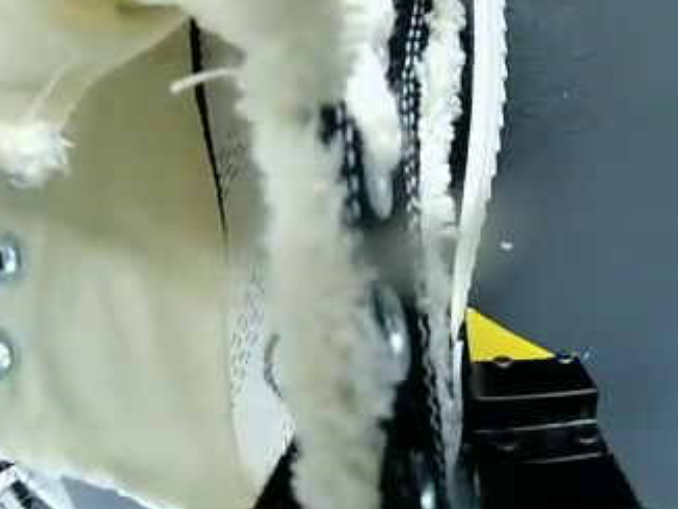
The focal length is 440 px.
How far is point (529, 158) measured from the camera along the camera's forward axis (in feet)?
0.36

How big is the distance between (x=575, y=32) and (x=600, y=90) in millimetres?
19

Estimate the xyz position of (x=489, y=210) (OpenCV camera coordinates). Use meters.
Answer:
(0.042, -0.012, 0.117)

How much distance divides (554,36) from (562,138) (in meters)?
0.03

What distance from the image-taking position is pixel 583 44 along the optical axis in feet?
0.32

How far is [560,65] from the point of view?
101 mm

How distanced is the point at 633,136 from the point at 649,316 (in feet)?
0.19

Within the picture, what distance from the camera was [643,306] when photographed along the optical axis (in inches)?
4.29

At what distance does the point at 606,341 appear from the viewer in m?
0.12

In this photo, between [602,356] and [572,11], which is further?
[602,356]

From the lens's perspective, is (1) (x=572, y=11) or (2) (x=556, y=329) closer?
(1) (x=572, y=11)

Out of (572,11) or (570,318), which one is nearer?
(572,11)

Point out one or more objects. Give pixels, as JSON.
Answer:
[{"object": "shoe", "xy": [136, 188]}]

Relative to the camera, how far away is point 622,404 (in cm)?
11.7

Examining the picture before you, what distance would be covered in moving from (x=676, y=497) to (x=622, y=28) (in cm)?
18.1

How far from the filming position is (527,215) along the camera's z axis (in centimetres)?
11.4

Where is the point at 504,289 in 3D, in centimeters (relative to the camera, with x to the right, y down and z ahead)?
(4.7, 1.1, 12.1)

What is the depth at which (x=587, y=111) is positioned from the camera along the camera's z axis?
102 mm
